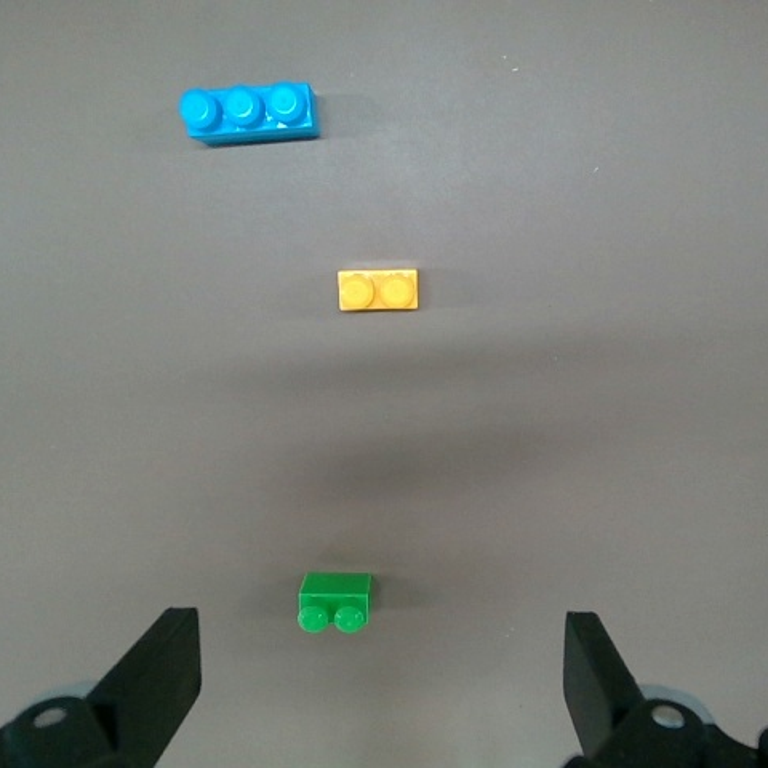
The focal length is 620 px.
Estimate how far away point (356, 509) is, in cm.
57.5
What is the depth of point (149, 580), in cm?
58.9
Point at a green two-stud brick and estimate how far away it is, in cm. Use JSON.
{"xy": [332, 599], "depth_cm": 55.4}
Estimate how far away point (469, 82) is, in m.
0.488
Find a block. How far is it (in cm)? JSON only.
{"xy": [239, 112], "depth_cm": 44.7}
